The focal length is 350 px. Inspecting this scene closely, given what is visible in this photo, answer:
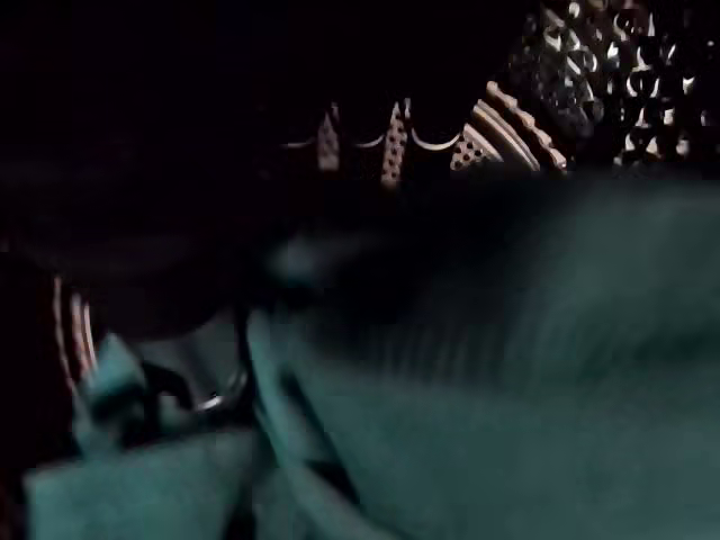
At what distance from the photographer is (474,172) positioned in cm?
8.8

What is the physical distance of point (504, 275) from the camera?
0.239 ft

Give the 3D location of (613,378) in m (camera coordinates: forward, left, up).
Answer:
(0.058, -0.043, -0.015)

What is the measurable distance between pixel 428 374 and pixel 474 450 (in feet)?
0.052

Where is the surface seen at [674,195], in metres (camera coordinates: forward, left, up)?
(0.063, -0.058, 0.017)

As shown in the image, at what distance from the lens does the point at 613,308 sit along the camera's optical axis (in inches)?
2.46

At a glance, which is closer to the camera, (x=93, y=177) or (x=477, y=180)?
(x=93, y=177)

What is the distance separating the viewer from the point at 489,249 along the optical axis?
7.7cm

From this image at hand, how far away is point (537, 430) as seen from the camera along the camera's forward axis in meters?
0.061

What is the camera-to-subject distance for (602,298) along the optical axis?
0.064 metres

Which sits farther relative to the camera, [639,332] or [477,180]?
[477,180]

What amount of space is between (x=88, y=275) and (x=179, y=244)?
0.020 metres

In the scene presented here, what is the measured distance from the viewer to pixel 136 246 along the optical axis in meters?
0.072

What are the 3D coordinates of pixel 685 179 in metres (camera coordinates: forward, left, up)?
(0.063, -0.060, 0.020)

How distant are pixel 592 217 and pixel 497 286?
22 mm

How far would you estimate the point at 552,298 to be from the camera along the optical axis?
2.65 inches

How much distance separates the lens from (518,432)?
63 millimetres

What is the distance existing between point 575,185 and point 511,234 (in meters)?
0.015
